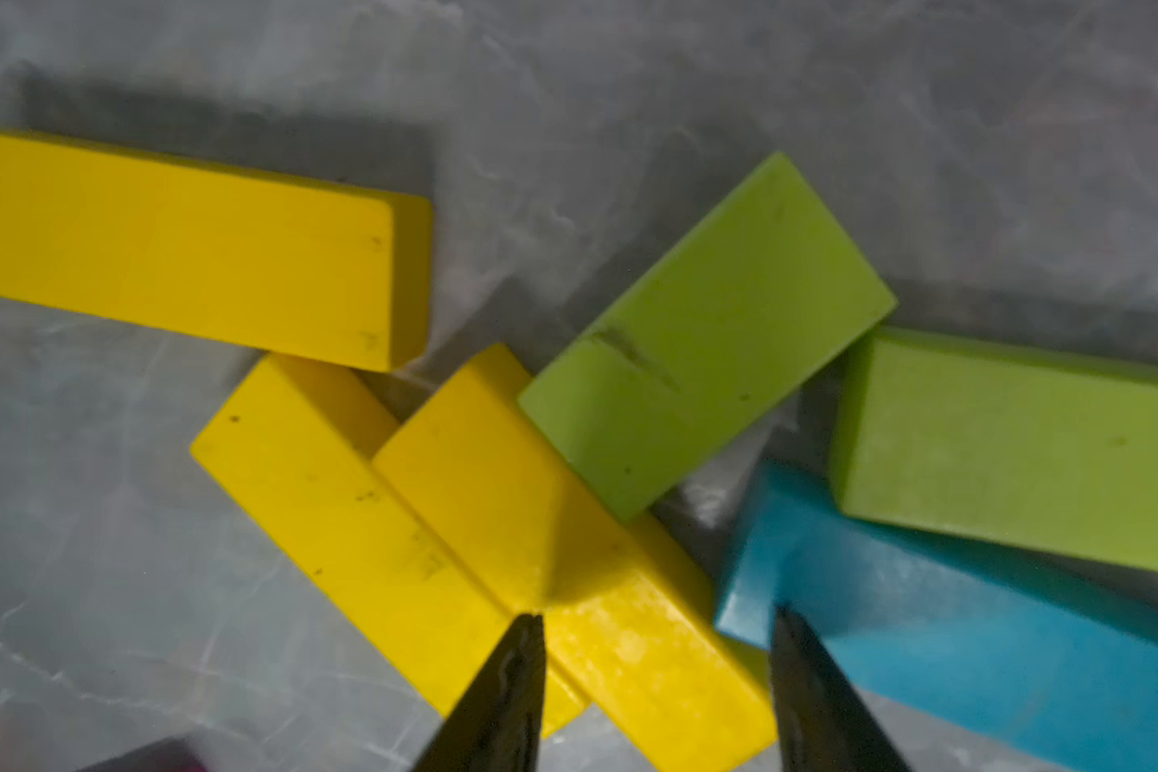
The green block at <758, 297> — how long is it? Roughly 6.0 centimeters.
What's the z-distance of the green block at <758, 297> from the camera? Roughly 9.0 centimeters.
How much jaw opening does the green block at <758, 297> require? Roughly 3.0 centimeters.
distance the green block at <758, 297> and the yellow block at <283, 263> Roughly 8.6 centimeters.
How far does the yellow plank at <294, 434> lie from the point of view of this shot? Roughly 10.7 centimeters.
